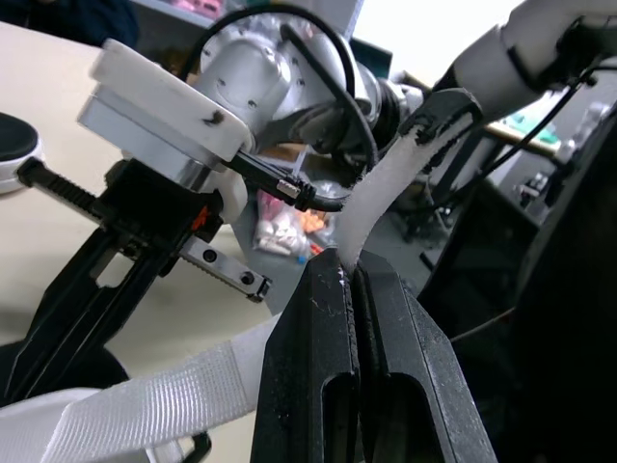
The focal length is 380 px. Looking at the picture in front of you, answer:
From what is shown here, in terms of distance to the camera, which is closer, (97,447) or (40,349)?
(97,447)

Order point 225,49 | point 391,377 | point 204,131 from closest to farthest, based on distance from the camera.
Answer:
point 391,377
point 204,131
point 225,49

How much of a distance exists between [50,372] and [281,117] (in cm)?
15.8

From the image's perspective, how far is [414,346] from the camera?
0.207 ft

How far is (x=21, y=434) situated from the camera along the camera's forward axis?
0.320 ft

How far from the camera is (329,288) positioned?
0.074 meters

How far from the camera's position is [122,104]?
0.427ft

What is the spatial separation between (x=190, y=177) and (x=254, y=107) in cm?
7.0

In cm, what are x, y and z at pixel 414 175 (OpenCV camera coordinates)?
(2.1, -1.1, 7.6)

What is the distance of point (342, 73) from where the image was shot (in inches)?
8.58

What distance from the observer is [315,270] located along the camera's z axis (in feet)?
0.257

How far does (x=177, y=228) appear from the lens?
0.526ft

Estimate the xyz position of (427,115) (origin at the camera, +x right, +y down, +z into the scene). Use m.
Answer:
(0.024, -0.023, 0.077)

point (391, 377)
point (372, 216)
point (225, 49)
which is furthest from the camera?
point (225, 49)

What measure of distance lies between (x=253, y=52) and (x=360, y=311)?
168 millimetres

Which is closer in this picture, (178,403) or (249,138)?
(178,403)

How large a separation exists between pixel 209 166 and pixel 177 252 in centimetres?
4.3

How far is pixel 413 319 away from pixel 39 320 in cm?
14.0

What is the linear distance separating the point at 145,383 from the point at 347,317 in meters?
0.067

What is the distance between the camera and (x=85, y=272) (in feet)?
0.493

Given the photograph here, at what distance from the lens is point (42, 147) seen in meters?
0.318

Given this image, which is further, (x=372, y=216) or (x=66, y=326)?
(x=66, y=326)

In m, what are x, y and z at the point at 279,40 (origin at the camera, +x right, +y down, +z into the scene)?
(-0.017, -0.105, 0.208)
